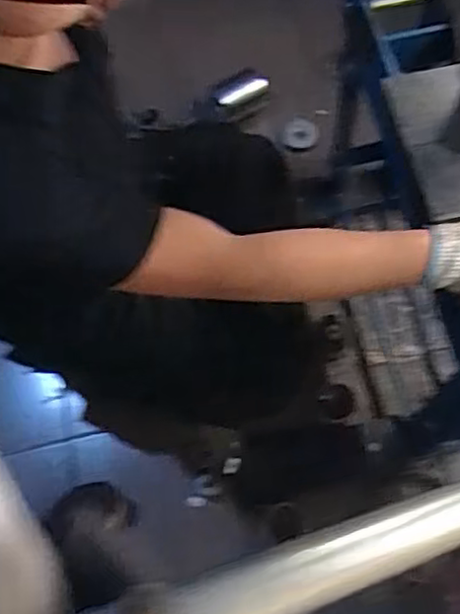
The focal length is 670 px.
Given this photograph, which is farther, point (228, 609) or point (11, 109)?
point (11, 109)

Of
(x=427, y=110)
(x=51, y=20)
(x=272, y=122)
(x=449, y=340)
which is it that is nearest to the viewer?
(x=51, y=20)

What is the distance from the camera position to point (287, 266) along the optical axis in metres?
0.665

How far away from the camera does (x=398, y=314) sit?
4.132 feet

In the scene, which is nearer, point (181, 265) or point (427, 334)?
point (181, 265)

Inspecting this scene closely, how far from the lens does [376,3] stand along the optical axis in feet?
2.896

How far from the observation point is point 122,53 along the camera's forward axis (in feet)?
4.269

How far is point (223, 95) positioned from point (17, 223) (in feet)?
2.658

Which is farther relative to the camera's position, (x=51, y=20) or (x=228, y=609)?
(x=51, y=20)

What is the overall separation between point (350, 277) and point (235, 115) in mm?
816

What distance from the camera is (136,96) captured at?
135.0cm

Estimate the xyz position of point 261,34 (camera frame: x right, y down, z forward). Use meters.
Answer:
(0.061, -0.524, 1.286)

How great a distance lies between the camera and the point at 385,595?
1052 mm

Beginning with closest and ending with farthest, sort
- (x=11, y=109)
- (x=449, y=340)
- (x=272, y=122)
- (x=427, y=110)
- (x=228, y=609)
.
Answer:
(x=228, y=609)
(x=11, y=109)
(x=427, y=110)
(x=449, y=340)
(x=272, y=122)

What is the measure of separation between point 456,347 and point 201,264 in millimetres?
734

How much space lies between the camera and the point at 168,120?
1384mm

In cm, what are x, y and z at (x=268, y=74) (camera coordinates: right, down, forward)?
(7.8, -46.5, 134.0)

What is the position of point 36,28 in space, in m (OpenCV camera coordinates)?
(-0.152, -0.221, 0.549)

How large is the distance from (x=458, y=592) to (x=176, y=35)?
1123 mm

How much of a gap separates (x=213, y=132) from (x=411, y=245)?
59.1 cm

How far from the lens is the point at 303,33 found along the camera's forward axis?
1.266 meters

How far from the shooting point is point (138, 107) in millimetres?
1360

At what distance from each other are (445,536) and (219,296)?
0.386 meters
